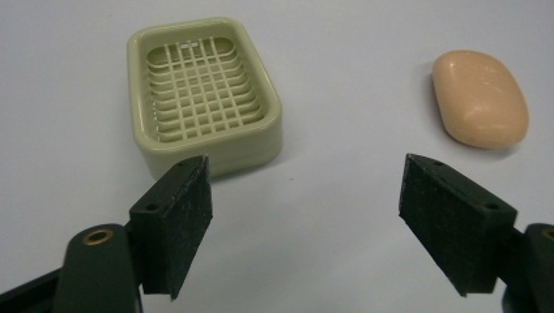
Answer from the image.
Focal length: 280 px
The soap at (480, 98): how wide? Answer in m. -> 0.058 m.
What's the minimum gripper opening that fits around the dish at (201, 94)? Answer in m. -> 0.084 m.
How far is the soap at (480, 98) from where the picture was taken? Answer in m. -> 0.187 m.
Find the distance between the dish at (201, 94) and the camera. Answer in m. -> 0.190 m.
